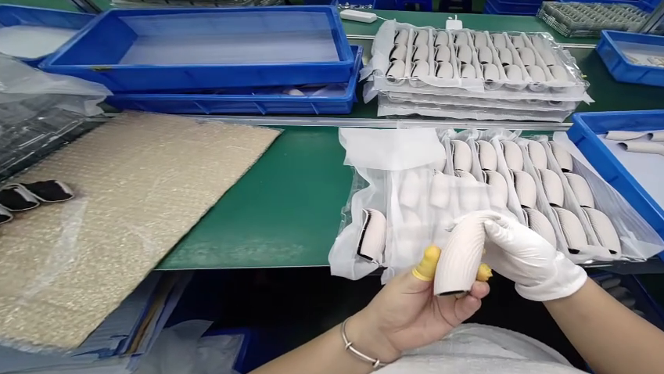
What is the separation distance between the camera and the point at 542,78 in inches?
15.90

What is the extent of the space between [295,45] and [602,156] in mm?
933

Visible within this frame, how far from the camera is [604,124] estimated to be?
1.282 feet

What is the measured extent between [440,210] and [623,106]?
1.115 metres

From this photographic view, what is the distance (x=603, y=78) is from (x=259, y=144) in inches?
48.86

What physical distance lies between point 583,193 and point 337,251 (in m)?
0.452

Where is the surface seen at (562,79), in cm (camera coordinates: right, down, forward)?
(49.4, -32.3, 38.6)

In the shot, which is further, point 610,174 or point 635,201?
point 610,174

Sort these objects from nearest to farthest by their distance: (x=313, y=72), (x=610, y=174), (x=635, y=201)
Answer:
(x=635, y=201) → (x=610, y=174) → (x=313, y=72)

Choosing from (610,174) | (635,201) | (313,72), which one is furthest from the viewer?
(313,72)

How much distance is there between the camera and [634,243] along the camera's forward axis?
24.5 centimetres

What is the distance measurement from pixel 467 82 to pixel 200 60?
2.665ft

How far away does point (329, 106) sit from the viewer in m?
0.626

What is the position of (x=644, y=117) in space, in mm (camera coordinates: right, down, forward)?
(751, -228, 358)

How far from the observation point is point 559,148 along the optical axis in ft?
1.261

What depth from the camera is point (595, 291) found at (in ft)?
0.604

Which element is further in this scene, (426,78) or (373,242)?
(426,78)

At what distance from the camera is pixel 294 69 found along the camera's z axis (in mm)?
641

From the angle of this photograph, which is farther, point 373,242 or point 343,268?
point 373,242

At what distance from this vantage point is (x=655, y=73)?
1.392 ft

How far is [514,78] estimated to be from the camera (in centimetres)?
42.1

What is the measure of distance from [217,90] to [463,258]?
0.807 m

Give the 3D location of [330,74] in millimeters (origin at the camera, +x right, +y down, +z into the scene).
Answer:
(-3, -370, 637)
